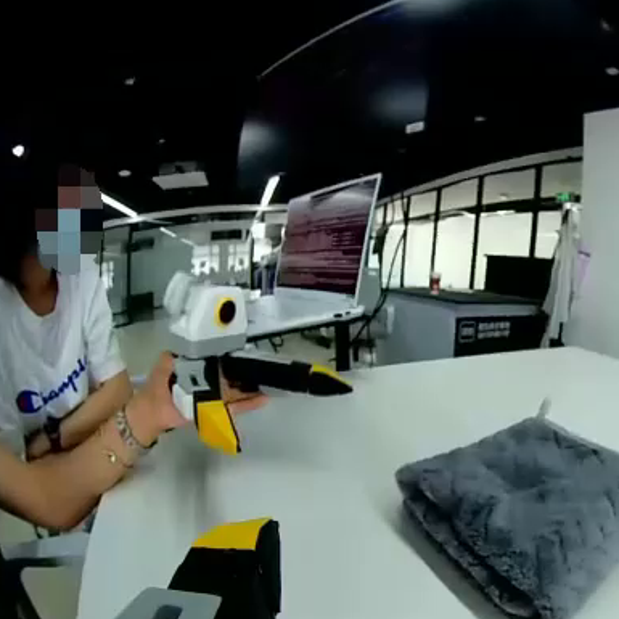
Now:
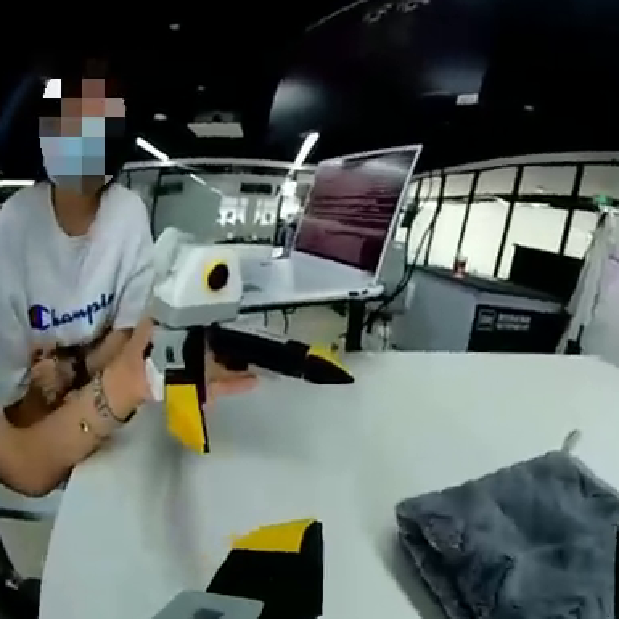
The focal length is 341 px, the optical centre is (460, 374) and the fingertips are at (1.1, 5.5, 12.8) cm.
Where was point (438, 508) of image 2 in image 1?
[430, 466]
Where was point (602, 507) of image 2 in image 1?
[575, 455]
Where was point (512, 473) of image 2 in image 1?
[493, 439]
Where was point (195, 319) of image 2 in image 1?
[210, 350]
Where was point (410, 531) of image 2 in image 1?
[411, 492]
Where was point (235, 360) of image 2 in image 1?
[247, 384]
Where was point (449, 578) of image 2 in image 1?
[447, 523]
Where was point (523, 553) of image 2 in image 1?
[508, 495]
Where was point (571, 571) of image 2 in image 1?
[550, 503]
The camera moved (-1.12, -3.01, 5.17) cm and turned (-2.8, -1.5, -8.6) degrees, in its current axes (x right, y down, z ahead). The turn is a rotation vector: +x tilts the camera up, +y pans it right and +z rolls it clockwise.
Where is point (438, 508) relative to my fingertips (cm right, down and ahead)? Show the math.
In image 1: (430, 466)
Lens distortion: too large to triangulate
Depth by eye ≈ 20.5 cm
Right of the camera ≈ -1.4 cm
Down from the camera ≈ 8.5 cm
From the fingertips = (right, down, depth) − fingertips = (-1.4, 8.5, 20.5) − (1.1, 5.5, 12.8) = (-2.5, 3.0, 7.7) cm
Is that point where the fingertips would close? no
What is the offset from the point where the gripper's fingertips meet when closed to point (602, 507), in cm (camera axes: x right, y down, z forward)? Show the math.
In image 1: (575, 455)
Lens distortion: too large to triangulate
Depth by eye ≈ 23.7 cm
Right of the camera ≈ 11.1 cm
Down from the camera ≈ 10.5 cm
From the fingertips = (right, down, depth) − fingertips = (11.1, 10.5, 23.7) − (1.1, 5.5, 12.8) = (10.0, 5.0, 10.9) cm
Is that point where the fingertips would close? no
